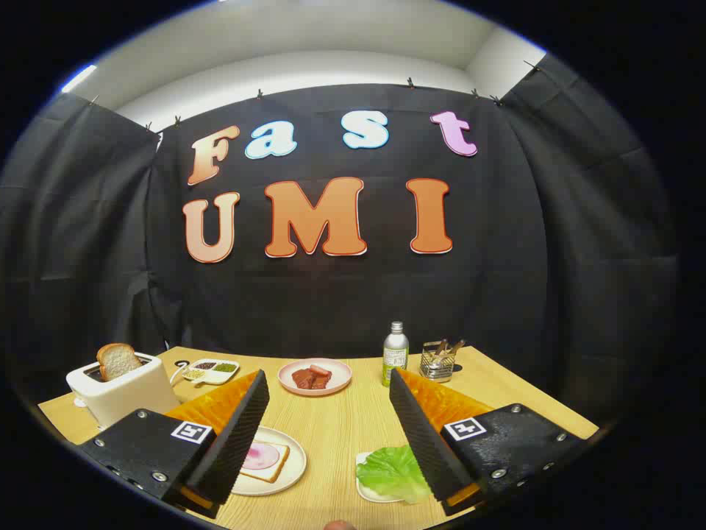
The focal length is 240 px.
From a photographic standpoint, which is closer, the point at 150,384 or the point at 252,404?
the point at 252,404

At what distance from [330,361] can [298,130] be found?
1002mm

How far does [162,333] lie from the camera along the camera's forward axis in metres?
0.882

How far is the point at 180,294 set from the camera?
920mm

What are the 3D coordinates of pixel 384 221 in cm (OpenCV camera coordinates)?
(11.4, -17.3, 82.9)

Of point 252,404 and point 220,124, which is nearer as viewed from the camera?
point 252,404

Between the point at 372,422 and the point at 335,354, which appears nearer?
the point at 372,422

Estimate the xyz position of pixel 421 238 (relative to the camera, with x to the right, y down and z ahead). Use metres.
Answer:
(0.244, -0.106, 0.825)

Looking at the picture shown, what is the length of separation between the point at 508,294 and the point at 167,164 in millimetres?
1699

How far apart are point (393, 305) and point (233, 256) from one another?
648 mm

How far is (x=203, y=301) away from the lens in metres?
0.894

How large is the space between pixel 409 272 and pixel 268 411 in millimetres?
659

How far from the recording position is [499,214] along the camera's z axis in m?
0.796

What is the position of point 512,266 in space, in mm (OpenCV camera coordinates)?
(590, -3, 751)

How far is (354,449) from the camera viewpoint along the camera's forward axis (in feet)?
0.981

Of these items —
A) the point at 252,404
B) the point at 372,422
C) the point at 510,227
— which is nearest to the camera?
the point at 252,404

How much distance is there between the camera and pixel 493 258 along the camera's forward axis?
2.675 ft

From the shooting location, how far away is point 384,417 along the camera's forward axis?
409mm

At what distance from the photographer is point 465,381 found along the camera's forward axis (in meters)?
0.516

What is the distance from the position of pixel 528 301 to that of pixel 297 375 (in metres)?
0.817

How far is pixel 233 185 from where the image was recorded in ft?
2.845

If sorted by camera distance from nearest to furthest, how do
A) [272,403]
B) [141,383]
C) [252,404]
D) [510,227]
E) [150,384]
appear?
[252,404] < [141,383] < [150,384] < [272,403] < [510,227]

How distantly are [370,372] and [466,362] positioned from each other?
30.2 centimetres
